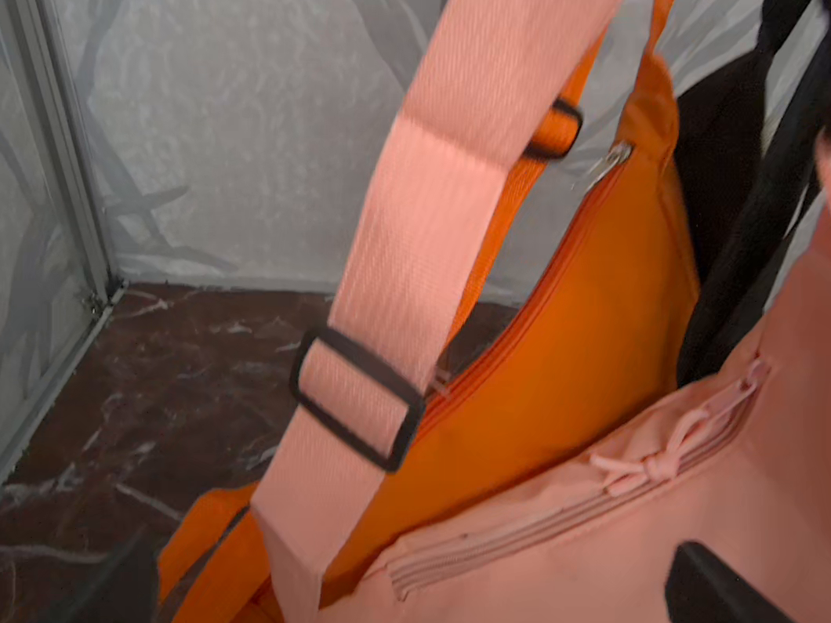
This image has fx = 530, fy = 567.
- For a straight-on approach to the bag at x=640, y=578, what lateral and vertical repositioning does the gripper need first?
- Right 98 mm, down 123 mm.
